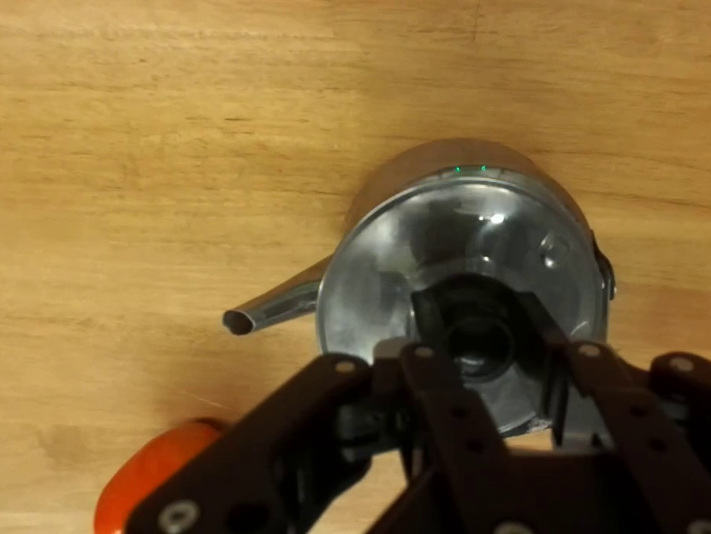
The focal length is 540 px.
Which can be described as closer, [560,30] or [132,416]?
[560,30]

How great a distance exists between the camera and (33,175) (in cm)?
27.9

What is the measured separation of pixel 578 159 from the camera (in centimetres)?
26.2

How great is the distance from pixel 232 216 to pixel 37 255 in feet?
0.35

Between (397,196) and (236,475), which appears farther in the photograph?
(397,196)

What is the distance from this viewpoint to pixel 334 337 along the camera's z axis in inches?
6.96

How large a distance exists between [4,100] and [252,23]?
0.407 ft

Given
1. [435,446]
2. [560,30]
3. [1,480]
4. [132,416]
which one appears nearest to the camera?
[435,446]

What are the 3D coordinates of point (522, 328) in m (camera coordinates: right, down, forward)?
(0.048, 0.018, 0.154)

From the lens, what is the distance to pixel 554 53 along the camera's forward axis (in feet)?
0.80

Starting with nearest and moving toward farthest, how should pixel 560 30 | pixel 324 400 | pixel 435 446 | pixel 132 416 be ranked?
1. pixel 435 446
2. pixel 324 400
3. pixel 560 30
4. pixel 132 416

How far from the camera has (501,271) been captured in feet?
0.55

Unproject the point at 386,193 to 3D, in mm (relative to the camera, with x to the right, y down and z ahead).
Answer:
(10, -23, 168)

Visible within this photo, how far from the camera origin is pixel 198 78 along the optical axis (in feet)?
0.84

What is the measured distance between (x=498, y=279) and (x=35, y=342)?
27.7 cm

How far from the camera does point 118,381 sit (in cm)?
33.0

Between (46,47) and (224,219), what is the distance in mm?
108

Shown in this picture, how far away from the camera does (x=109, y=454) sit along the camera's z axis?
1.163 feet

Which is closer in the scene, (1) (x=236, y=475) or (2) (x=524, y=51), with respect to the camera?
(1) (x=236, y=475)

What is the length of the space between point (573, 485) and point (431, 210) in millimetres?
93

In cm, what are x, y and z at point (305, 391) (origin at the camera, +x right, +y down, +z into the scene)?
(-1.0, 2.5, 11.0)

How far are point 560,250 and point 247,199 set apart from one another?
16.5 cm

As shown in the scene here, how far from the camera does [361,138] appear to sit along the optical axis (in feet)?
0.86
